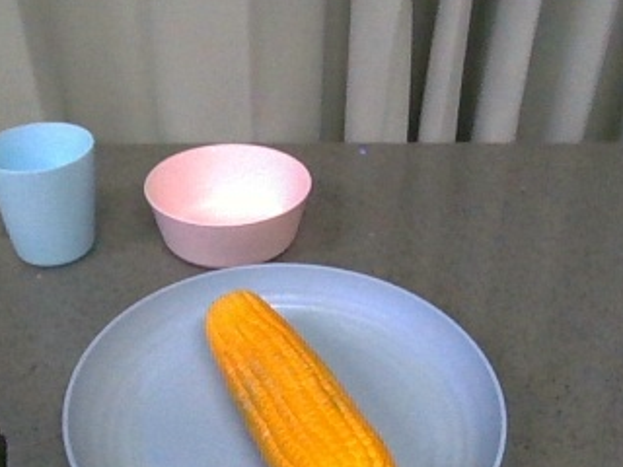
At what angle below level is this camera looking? 31°.
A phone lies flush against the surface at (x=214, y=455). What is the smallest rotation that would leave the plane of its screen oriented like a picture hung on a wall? 89°.
